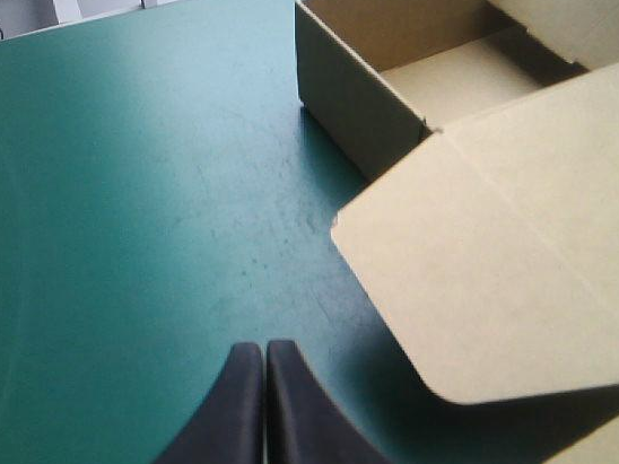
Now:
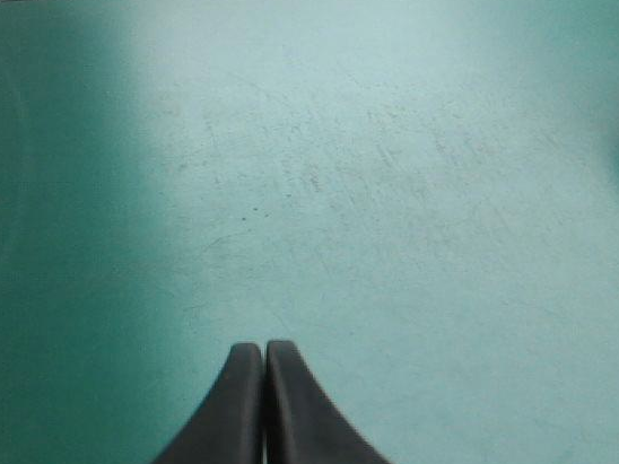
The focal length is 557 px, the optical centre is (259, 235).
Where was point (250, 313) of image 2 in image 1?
hidden
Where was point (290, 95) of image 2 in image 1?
[277, 123]
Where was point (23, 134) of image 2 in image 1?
[19, 202]
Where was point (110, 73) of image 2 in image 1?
[96, 120]
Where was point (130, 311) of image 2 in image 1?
[144, 388]
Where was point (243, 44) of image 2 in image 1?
[225, 68]
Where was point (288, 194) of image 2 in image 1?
[285, 239]
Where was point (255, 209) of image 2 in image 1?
[254, 260]
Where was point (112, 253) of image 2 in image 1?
[120, 326]
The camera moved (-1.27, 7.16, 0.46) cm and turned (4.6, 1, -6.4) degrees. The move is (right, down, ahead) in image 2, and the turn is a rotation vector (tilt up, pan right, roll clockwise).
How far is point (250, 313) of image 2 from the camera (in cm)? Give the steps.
Match in image 1: hidden, so can't triangulate
Depth ~ 35.0 cm
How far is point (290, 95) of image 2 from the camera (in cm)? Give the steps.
Match in image 1: (277, 123)
Lens distortion: small
With the camera's turn undone = (277, 123) rotated by (-4.6, -1, 6.4) degrees = (277, 171)
Disparity in y = 171 - 95 = 76 px
Pixels from centre = 171 - 235 = -64 px
Depth = (focal length * move down - pixels from centre * move ahead) / disparity = (557 * 7.16 - (-64) * 0.46) / 76 = (3988.12 - (-29.44)) / 76 = 4017.56 / 76 = 52.9 cm
